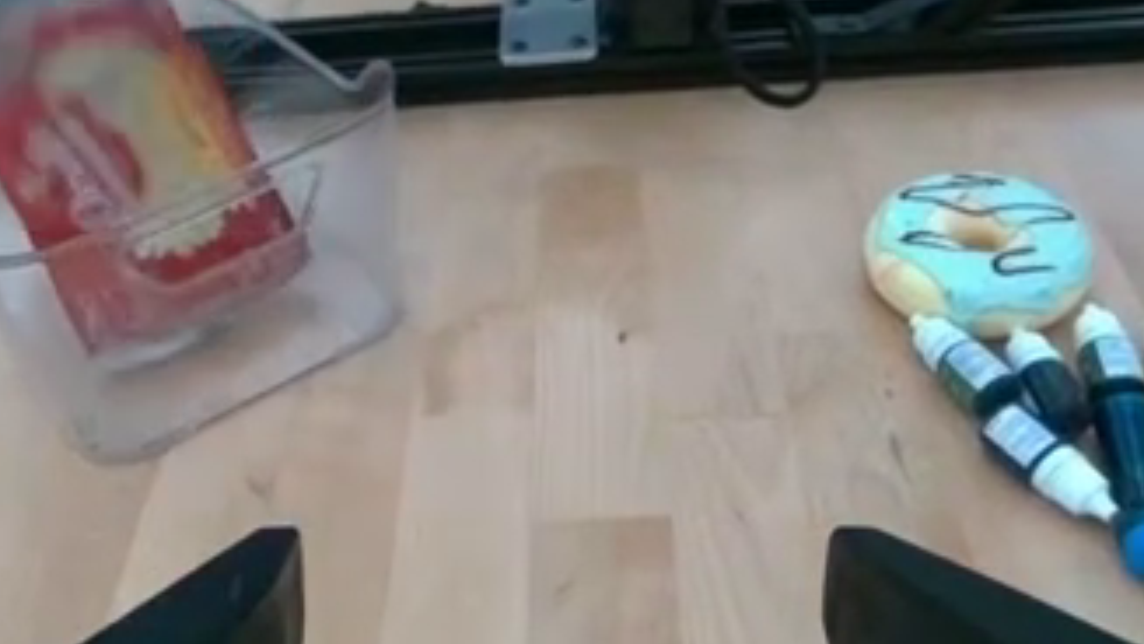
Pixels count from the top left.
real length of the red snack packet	5 in.
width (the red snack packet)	4 in.
